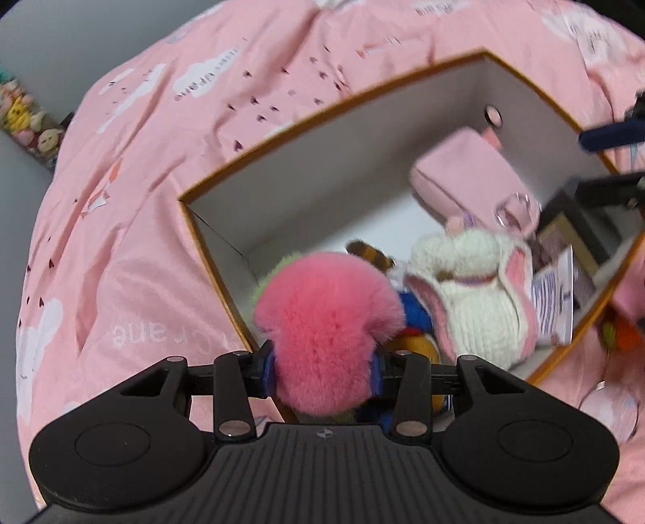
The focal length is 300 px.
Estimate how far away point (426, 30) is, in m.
0.40
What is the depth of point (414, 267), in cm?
19.6
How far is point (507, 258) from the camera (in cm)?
17.4
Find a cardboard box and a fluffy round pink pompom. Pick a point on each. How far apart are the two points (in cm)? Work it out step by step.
Cardboard box: at (327, 181), depth: about 25.8 cm
Fluffy round pink pompom: at (325, 310), depth: about 11.9 cm
Gap across the image: about 9.4 cm
Depth gap = 25.8 - 11.9 = 13.9 cm
Distance = sqrt(gap across the image^2 + depth gap^2) = sqrt(9.4^2 + 13.9^2) = 16.8 cm
